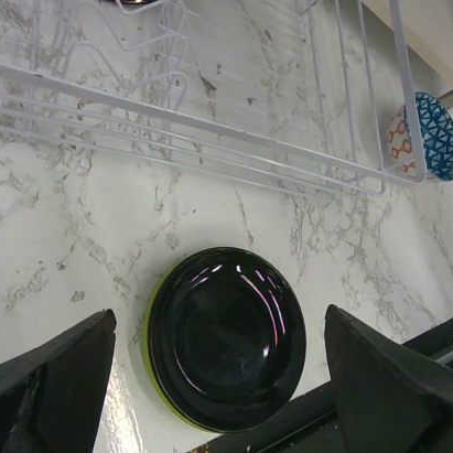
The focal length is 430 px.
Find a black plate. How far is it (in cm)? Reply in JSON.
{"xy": [225, 330], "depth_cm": 36.8}
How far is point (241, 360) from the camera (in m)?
0.37
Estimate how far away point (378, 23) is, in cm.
61.9
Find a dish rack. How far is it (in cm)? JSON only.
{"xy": [213, 87], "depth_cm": 42.8}
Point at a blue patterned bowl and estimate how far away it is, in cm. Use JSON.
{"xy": [441, 137], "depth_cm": 56.7}
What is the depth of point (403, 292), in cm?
52.4
